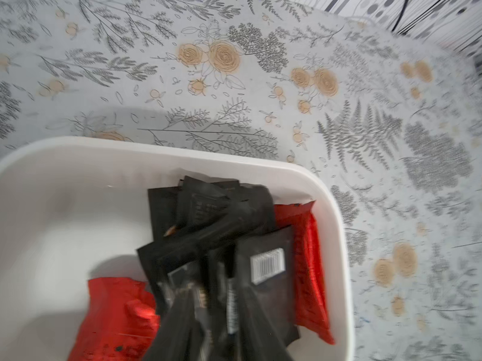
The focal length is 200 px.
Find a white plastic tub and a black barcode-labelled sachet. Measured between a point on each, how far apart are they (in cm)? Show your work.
White plastic tub: pixel (55, 226), depth ~ 16.4 cm
Black barcode-labelled sachet: pixel (268, 263), depth ~ 14.8 cm
Gap in the image plane ~ 16.9 cm
Depth gap = 16.4 - 14.8 = 1.6 cm
Distance = sqrt(gap in the image plane**2 + depth gap**2) = sqrt(16.9**2 + 1.6**2) = 17.0 cm
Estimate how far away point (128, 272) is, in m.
0.174
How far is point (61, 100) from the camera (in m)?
0.190
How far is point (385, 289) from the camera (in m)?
0.242
